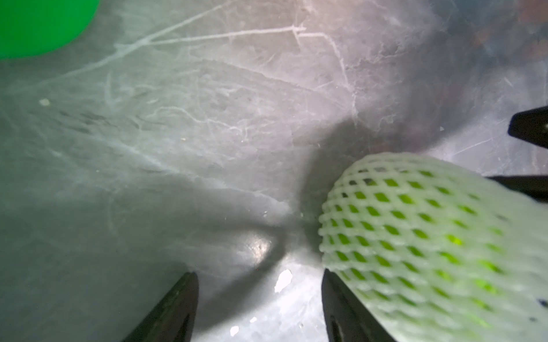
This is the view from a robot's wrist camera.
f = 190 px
The surface at (181,171) is how far from the camera?
=> 8.9 cm.
The surface at (471,279) is how far from the camera?
=> 7.5 cm.
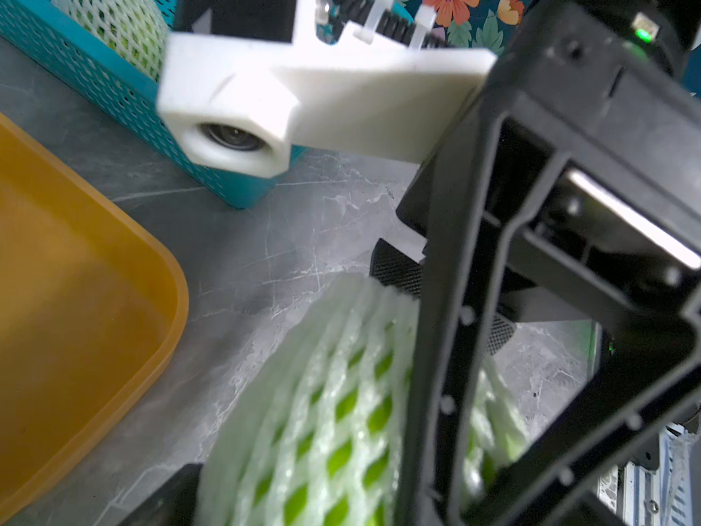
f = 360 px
The surface at (71,393) is how far from the camera?
=> 23.6 cm.
The surface at (684,51) is how far from the camera?
=> 9.1 cm.
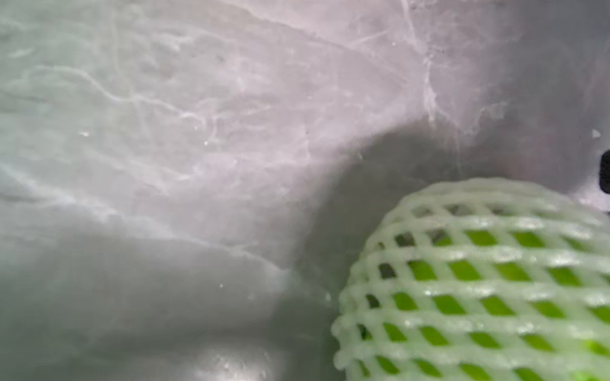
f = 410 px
The surface at (279,1) is how far from the camera?
=> 11.6 cm.
The surface at (288,172) is how far from the camera?
=> 11.3 cm.
